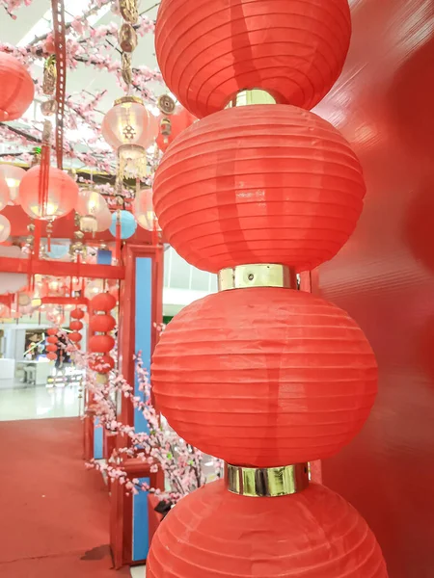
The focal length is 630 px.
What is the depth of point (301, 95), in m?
0.973
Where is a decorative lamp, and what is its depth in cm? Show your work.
Position in the image: (264, 536)
Edge pixels: (154, 536), (374, 538)
Apparent size = √((374 − 154)² + (538 − 536)²) = 220 px
Actual size ≈ 28.1 cm
Depth = focal length × actual size / apparent size = 630 × 28.1 / 220 = 80.5 cm
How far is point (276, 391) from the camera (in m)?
0.782
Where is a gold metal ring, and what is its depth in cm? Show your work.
Position in the image: (267, 480)
Edge pixels: (227, 481), (308, 479)
Apparent size = √((308 − 227)² + (481 − 479)²) = 81 px
Actual size ≈ 11.0 cm
Depth = focal length × actual size / apparent size = 630 × 11.0 / 81 = 85.6 cm
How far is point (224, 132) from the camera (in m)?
0.855
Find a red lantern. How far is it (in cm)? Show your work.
Position in the image: (268, 378)
Edge pixels: (152, 368), (376, 385)
Apparent size = √((376 − 152)² + (385 − 368)²) = 225 px
Actual size ≈ 28.7 cm
Depth = focal length × actual size / apparent size = 630 × 28.7 / 225 = 80.4 cm
